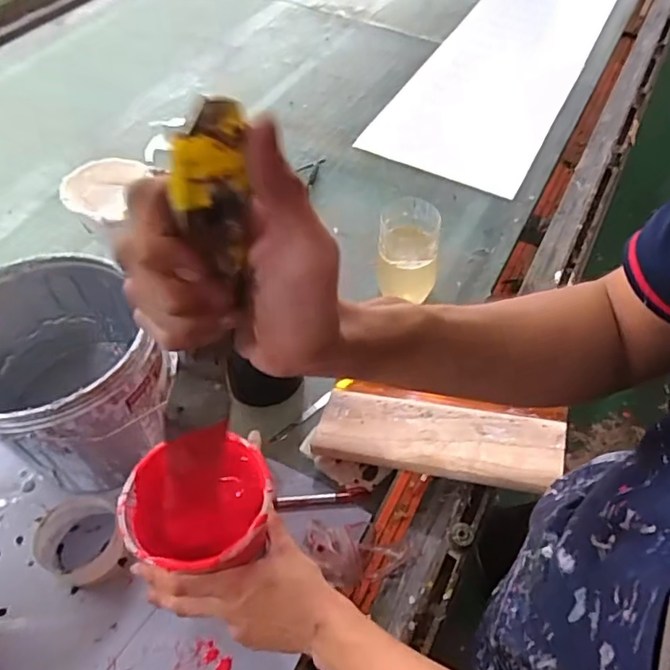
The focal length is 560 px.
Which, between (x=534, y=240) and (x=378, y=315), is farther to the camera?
(x=534, y=240)

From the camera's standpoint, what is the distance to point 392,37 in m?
1.37

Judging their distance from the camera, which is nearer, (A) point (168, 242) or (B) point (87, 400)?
(A) point (168, 242)

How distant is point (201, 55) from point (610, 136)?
95.2 cm

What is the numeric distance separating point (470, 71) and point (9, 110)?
1.08 m

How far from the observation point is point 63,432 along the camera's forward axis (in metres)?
0.54

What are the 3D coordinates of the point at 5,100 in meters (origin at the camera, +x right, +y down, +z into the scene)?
(-0.724, -0.521, 1.364)

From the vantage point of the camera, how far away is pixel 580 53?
5.857 ft

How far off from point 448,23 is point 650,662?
1490 millimetres

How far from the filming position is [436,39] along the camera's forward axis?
132.5 cm

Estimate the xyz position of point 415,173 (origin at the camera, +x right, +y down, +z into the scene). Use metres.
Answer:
(0.156, -0.299, 1.029)

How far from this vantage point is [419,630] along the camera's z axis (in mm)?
548

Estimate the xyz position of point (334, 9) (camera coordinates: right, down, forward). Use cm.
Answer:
(0.8, -82.8, 145.6)

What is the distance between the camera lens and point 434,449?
611 mm

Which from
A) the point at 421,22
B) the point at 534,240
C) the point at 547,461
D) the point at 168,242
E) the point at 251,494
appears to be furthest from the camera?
the point at 421,22

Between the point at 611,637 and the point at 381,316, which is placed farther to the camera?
the point at 381,316

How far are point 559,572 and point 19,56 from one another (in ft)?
5.24

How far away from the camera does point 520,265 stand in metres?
1.30

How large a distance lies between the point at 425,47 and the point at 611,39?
1.463ft

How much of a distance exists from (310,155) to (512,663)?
3.049ft

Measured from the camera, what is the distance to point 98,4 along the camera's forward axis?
1.56 meters

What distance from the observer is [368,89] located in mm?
1217

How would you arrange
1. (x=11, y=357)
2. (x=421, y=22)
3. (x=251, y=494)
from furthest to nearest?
(x=421, y=22) > (x=11, y=357) > (x=251, y=494)
